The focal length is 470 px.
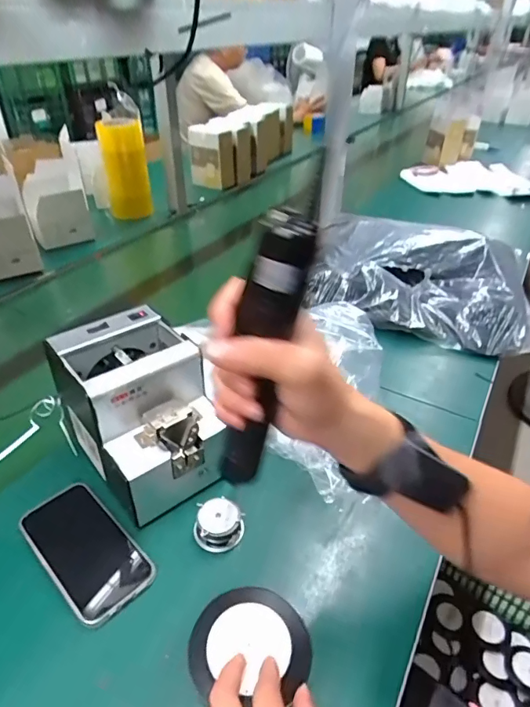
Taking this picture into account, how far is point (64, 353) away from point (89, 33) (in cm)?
31.7

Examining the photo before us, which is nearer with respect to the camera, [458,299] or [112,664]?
[112,664]

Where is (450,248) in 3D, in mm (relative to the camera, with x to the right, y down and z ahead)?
(359, -204, 906)

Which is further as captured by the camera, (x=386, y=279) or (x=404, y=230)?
(x=404, y=230)

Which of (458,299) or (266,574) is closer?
(266,574)

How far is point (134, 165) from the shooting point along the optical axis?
1.174m

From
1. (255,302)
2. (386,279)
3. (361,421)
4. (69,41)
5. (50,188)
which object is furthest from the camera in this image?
(50,188)

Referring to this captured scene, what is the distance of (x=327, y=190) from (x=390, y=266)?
0.822ft

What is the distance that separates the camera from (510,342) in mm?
732

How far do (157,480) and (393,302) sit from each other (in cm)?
48.4

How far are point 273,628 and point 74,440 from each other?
31.6cm

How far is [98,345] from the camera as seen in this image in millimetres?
514

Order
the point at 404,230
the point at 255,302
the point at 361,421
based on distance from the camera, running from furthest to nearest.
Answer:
the point at 404,230, the point at 361,421, the point at 255,302

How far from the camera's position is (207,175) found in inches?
55.41

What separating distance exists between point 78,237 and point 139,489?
78.3 cm

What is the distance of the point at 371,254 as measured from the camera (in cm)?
84.6

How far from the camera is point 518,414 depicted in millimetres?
1730

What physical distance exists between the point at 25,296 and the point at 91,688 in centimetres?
72.3

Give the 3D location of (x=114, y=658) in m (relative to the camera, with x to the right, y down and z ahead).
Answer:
(-0.124, 0.250, 0.384)

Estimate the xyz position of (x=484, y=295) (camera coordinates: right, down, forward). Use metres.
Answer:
(0.365, -0.097, 0.781)

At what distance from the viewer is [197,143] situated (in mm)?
1378

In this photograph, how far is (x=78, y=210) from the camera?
105.6 cm

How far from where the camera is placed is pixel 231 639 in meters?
0.399
